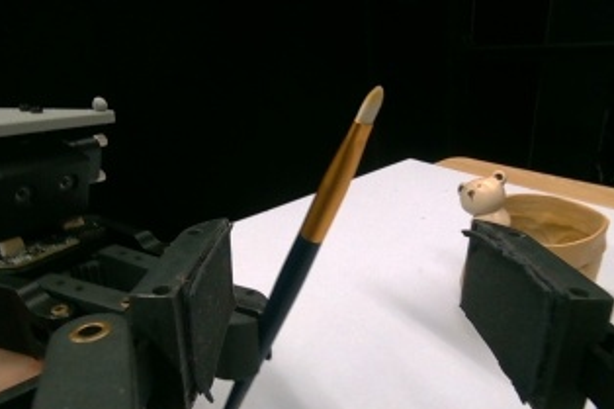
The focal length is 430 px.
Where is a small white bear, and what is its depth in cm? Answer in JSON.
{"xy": [482, 192], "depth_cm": 26.6}
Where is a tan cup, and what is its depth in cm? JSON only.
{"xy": [564, 224], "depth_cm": 28.6}
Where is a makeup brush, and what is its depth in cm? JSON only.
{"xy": [343, 167], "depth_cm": 10.8}
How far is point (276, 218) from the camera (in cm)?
51.8
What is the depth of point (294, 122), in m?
1.214
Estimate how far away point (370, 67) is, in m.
1.296
